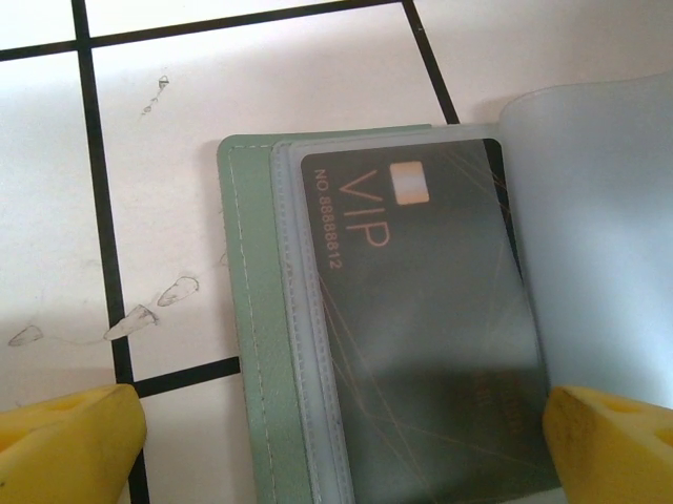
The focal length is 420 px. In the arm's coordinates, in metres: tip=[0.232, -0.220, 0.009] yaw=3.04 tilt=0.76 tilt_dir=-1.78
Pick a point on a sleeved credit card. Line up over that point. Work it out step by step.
Sleeved credit card: at (421, 316)
Going straight down, the gripper lands at: (340, 405)
Error right in the image ≈ 0.019 m
Error up in the image ≈ 0.020 m
Image right, in the arm's axes = (cos(yaw), sin(yaw)) = (cos(3.04), sin(3.04)) = (-0.995, 0.101)
Image up, in the arm's axes = (-sin(yaw), cos(yaw)) = (-0.101, -0.995)
Move = error right × image right + error up × image up = 0.019 × (-0.995, 0.101) + 0.020 × (-0.101, -0.995) = (-0.021, -0.018) m
New position = tip + move = (0.232, -0.220) + (-0.021, -0.018) = (0.211, -0.238) m
Length of the move = √((-0.021)² + (-0.018)²) = 0.028 m
Lined up already (within 0.02 m)? 0.028 ≥ 0.02, so no
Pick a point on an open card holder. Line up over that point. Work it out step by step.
Open card holder: at (244, 316)
Going straight down, the gripper lands at: (340, 405)
Error right in the image ≈ -0.022 m
Error up in the image ≈ 0.020 m
Image right, in the arm's axes = (cos(yaw), sin(yaw)) = (cos(3.04), sin(3.04)) = (-0.995, 0.101)
Image up, in the arm's axes = (-sin(yaw), cos(yaw)) = (-0.101, -0.995)
Move = error right × image right + error up × image up = -0.022 × (-0.995, 0.101) + 0.020 × (-0.101, -0.995) = (0.020, -0.022) m
New position = tip + move = (0.232, -0.220) + (0.020, -0.022) = (0.252, -0.242) m
Length of the move = √(0.020² + (-0.022)²) = 0.030 m
Lined up already (within 0.02 m)? 0.030 ≥ 0.02, so no
